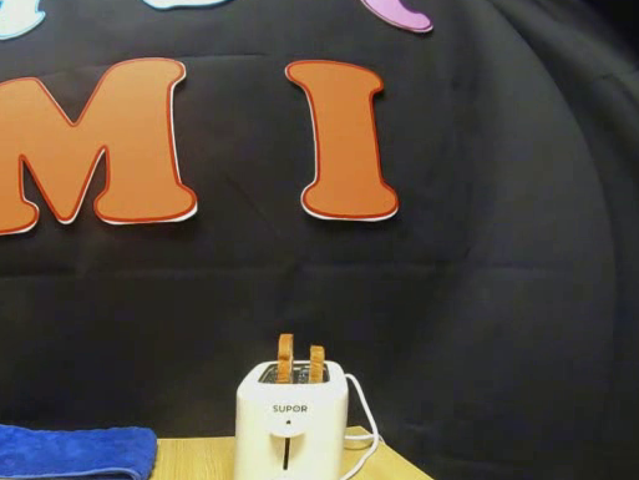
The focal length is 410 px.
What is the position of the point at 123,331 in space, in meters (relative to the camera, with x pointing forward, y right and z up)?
(0.477, -0.266, -0.140)

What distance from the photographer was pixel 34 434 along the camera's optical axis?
384 mm

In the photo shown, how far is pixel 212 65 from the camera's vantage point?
540 millimetres

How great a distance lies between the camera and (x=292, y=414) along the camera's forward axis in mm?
335

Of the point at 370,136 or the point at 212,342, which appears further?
the point at 370,136

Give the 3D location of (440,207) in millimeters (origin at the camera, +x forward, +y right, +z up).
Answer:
(595, 193, 63)

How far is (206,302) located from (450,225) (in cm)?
39.6

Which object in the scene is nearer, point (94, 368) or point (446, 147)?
point (94, 368)

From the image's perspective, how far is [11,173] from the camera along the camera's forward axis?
44.6cm

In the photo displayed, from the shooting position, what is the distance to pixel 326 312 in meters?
0.553

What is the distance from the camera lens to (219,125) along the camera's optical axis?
530 mm

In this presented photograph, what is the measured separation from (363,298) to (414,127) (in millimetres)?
309

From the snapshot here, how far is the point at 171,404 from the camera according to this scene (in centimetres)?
49.0

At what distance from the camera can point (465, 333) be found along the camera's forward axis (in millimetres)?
597

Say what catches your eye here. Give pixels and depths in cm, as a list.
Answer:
- folded blue cloth (47, 455): 34.1 cm
- cream toaster (288, 441): 33.2 cm

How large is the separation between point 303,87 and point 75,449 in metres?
0.672

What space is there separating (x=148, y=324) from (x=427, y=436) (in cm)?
50.2
